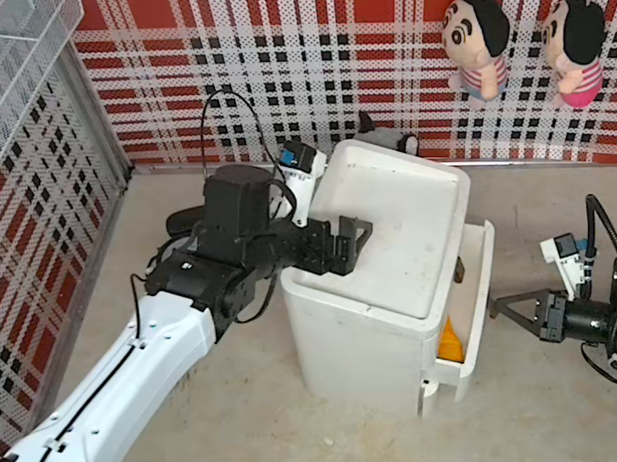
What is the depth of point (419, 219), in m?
0.839
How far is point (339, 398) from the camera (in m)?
0.929
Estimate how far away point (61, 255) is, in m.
1.064
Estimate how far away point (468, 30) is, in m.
0.930
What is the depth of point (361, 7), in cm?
101.5
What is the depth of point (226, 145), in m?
1.257
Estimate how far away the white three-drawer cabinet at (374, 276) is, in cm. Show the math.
Actual span ≈ 38.2 cm
Edges: (344, 400), (403, 152)
Span in the image = sqrt((403 - 344)^2 + (400 - 152)^2) = 255 px
Focal length ≈ 620 px
Distance from the camera = focal length * actual span / span in the image = 620 * 38.2 / 255 = 92.9 cm
